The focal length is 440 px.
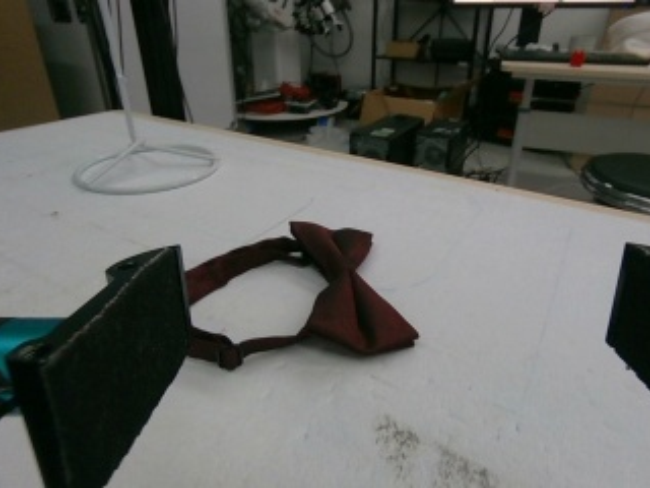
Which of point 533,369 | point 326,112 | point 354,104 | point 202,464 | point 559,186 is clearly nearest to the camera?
point 202,464

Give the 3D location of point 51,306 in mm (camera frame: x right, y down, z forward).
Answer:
(-156, 35, 261)

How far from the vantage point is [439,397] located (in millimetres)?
194

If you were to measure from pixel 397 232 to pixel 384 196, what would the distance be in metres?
0.072

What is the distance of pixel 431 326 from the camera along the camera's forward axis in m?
0.237

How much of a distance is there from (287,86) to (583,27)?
1.862 meters

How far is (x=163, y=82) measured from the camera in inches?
48.80

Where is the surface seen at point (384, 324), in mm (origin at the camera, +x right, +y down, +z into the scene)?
(30, 40, 221)

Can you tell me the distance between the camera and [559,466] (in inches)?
6.41

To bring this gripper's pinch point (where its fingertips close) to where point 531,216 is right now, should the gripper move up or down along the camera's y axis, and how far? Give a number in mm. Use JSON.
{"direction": "up", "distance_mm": 29}

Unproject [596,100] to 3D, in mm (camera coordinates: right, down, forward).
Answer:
(1237, -654, 1931)

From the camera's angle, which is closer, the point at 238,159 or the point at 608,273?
the point at 608,273

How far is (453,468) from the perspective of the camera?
0.164 m

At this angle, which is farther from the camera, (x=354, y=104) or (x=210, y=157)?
(x=354, y=104)

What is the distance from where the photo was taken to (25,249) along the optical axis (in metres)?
0.321

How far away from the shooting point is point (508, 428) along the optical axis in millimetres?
178

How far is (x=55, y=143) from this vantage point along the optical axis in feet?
1.821

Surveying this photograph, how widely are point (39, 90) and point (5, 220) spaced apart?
1.459m

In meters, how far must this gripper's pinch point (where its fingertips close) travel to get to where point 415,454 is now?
0.097

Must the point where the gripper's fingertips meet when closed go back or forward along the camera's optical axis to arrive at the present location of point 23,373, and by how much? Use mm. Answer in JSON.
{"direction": "back", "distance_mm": 58}

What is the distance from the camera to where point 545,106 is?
230.3cm

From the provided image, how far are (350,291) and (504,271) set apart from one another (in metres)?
0.114

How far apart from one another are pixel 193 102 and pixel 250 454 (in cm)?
239.4

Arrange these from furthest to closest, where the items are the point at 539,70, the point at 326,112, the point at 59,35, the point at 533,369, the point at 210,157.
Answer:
the point at 326,112
the point at 59,35
the point at 539,70
the point at 210,157
the point at 533,369

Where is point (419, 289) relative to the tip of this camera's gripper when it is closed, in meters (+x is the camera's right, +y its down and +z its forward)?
(0.042, 0.021, 0.155)

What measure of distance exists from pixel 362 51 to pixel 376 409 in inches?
133.71

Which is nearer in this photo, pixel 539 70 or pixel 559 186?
pixel 539 70
